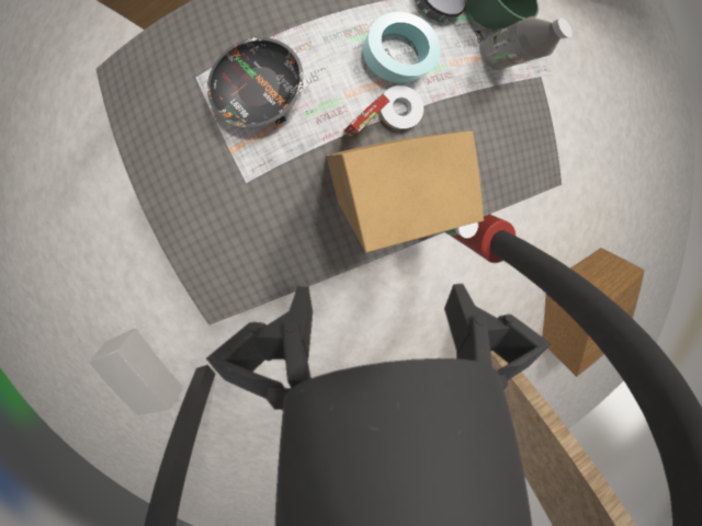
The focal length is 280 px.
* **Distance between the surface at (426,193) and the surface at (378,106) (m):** 0.18
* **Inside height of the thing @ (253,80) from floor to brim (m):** 0.04
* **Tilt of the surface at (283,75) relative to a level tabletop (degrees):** 27
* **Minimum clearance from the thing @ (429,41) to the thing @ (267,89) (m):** 0.10
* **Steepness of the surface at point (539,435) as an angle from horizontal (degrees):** 90
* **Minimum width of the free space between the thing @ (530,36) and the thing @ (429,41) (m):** 0.11
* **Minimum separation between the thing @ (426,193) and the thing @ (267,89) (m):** 0.09
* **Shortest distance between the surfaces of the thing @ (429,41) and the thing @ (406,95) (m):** 0.01
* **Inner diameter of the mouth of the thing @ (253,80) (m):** 0.13
